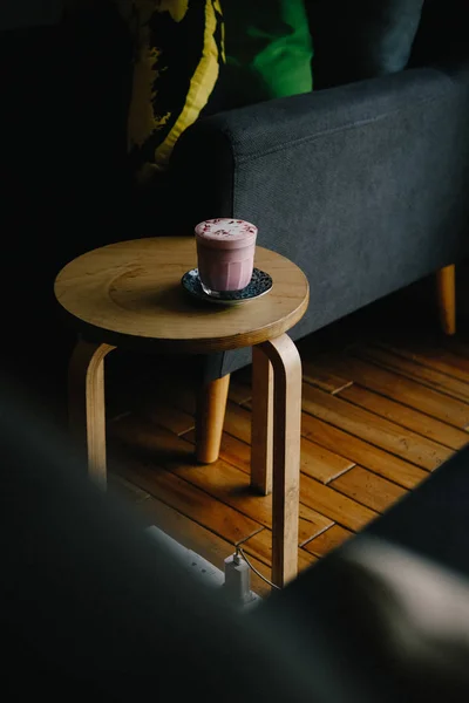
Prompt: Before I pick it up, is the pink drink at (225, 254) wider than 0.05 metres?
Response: yes

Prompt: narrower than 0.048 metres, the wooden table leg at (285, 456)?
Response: yes

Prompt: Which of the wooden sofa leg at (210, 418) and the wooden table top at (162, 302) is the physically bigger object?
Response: the wooden table top

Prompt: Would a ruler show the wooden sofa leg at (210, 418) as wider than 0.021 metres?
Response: yes

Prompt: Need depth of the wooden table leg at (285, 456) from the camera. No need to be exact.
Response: approximately 1.9 metres

